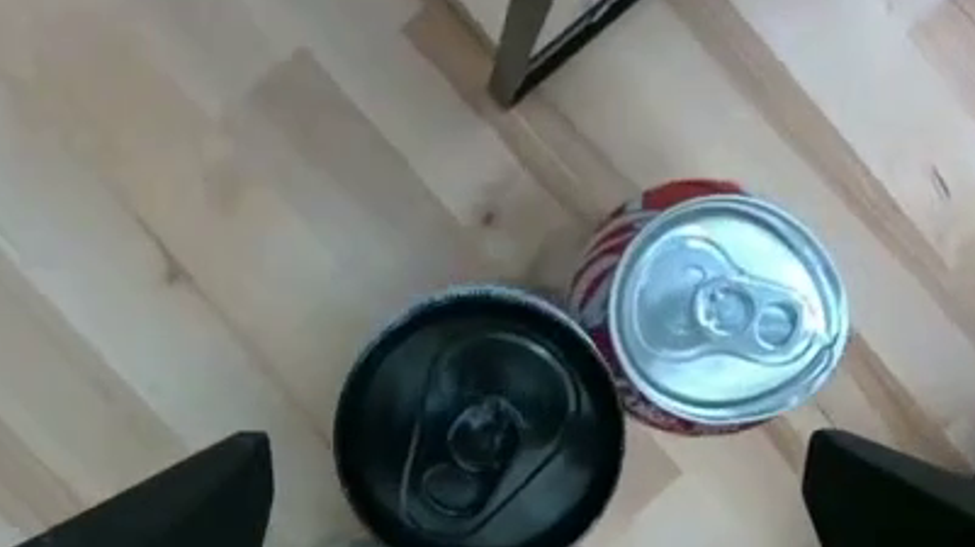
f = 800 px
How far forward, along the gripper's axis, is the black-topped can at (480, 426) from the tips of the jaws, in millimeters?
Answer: 36 millimeters
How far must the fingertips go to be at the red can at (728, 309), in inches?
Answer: 3.3 inches
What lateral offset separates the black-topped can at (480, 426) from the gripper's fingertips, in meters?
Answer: 0.011 meters to the left
